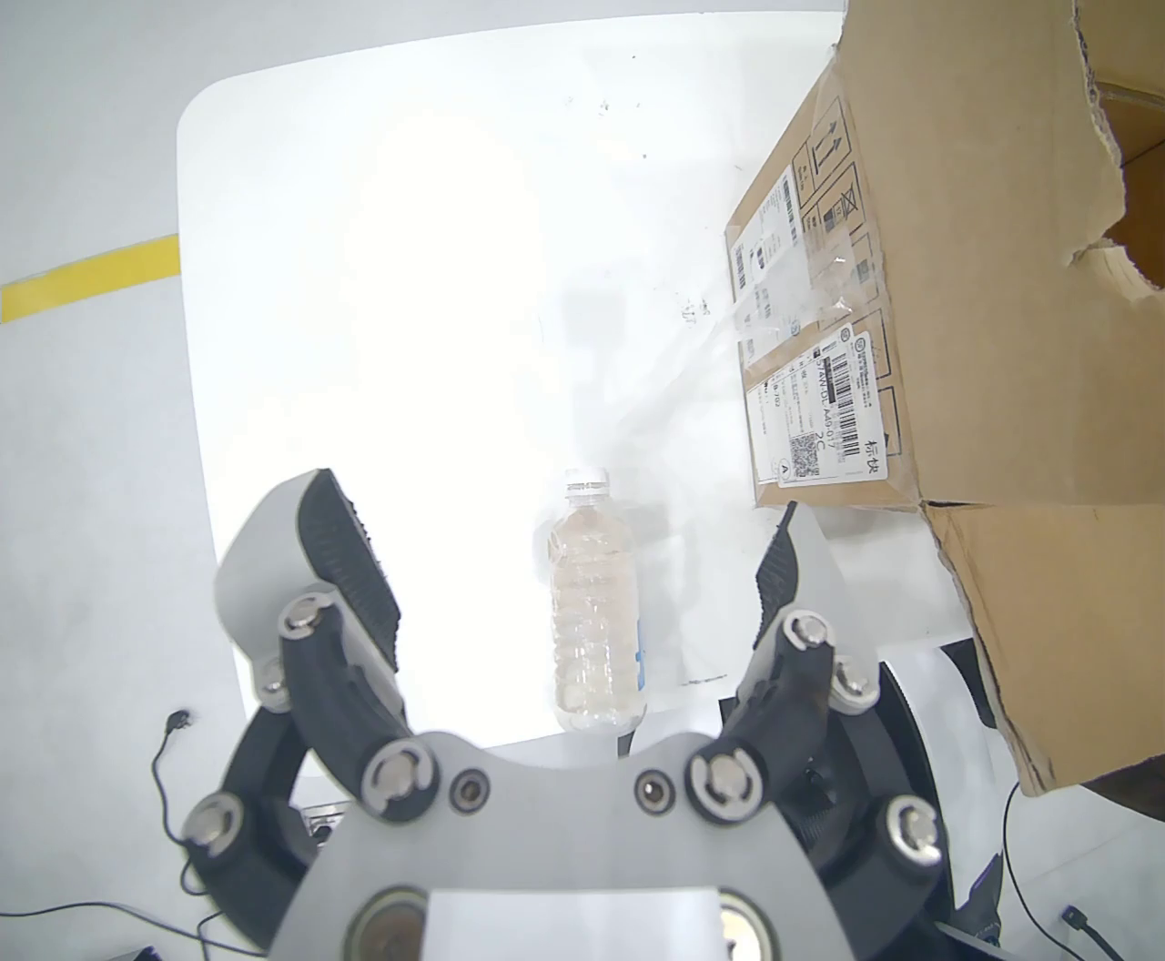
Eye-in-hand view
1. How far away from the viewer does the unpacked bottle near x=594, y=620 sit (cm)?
28.3 cm
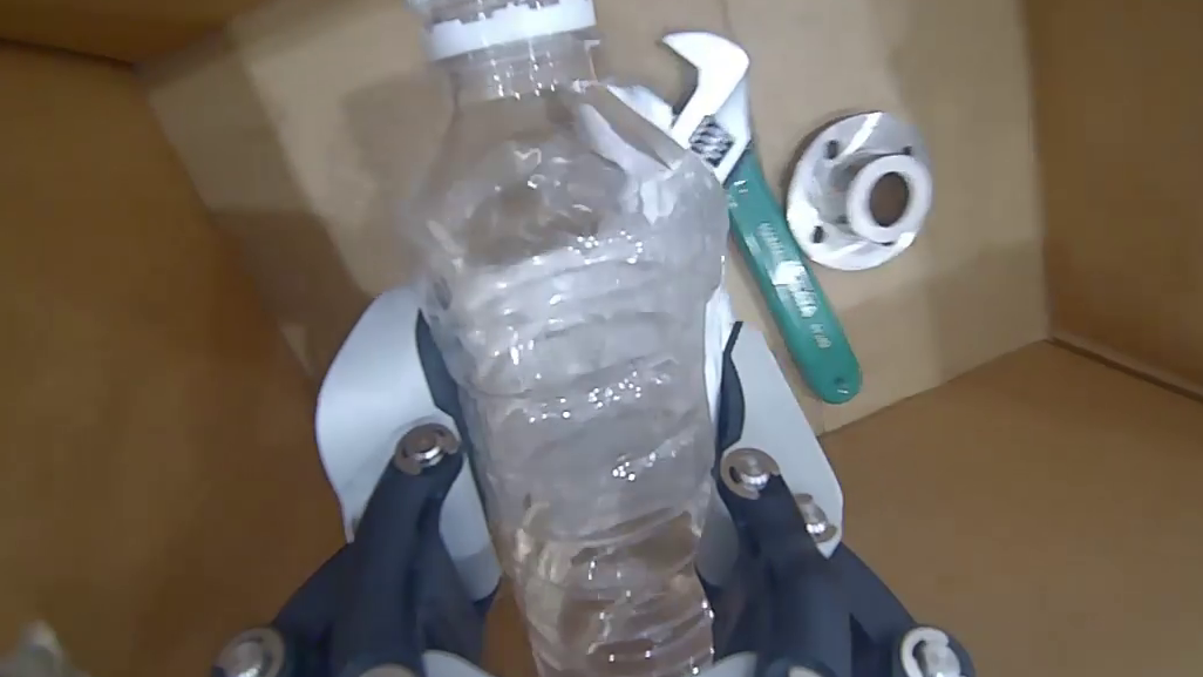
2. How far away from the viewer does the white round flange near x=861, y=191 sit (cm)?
19.3 cm
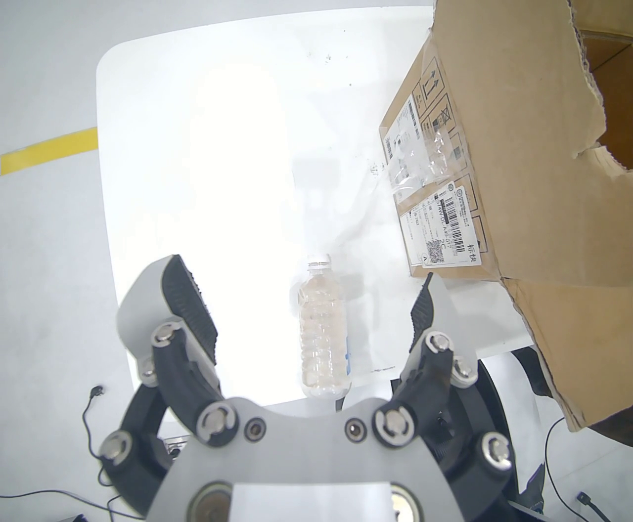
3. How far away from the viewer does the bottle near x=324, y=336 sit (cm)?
31.2 cm
